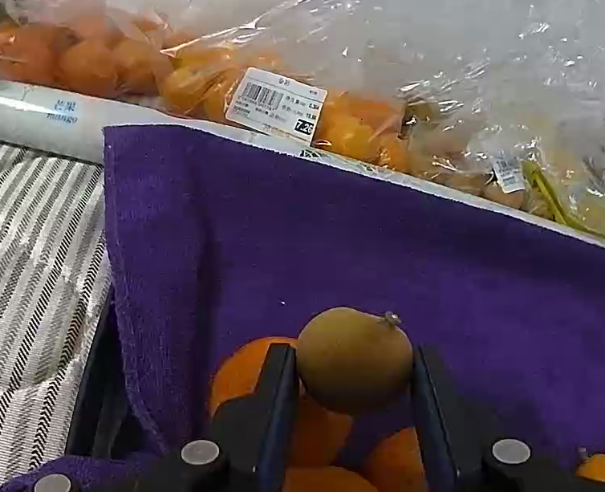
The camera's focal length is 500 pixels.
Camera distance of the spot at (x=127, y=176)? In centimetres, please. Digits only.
17.8
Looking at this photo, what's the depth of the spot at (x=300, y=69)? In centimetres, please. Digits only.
29.9
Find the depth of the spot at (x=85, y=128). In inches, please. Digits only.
8.7
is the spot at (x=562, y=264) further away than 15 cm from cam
Yes
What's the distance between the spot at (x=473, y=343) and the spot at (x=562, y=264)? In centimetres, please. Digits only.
9.1
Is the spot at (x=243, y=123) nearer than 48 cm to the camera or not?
Yes
